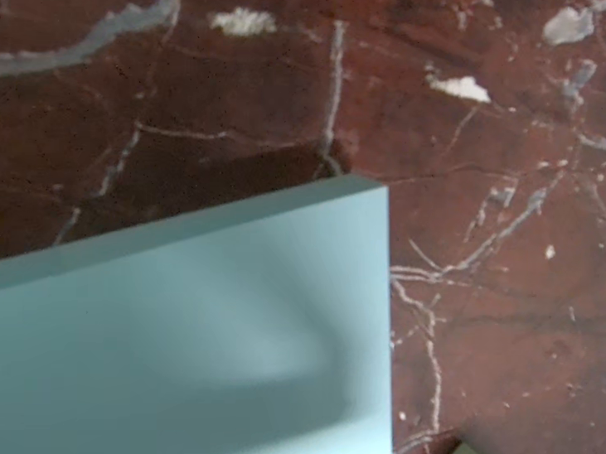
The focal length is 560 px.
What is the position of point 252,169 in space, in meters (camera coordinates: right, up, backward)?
(-0.010, 0.010, -0.103)

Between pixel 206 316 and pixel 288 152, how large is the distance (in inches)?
1.31

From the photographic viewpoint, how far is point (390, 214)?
12.3 cm

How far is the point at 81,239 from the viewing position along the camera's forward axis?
0.089 m

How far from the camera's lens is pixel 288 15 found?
9.8 cm

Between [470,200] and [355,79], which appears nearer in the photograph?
[355,79]

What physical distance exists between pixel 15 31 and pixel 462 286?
0.352ft

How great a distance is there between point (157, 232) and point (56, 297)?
0.019 metres

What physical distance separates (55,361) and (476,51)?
0.097 metres

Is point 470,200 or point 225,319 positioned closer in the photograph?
point 225,319

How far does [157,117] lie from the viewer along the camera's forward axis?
9.1cm

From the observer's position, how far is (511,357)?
155 mm

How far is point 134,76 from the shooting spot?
0.285 feet

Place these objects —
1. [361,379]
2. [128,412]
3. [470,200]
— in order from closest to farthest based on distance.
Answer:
[128,412], [361,379], [470,200]

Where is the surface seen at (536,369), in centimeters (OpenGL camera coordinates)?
(5.4, -3.2, -16.0)

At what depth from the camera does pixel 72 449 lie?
8.7cm

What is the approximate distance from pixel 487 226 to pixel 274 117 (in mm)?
59

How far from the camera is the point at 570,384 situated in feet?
0.554

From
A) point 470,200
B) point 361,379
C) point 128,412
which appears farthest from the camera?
point 470,200

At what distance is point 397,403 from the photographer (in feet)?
0.460

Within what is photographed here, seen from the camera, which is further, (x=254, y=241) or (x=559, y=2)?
(x=559, y=2)

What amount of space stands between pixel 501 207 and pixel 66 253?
0.315 ft

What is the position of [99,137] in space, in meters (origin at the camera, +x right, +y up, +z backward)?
(-0.034, 0.014, -0.087)
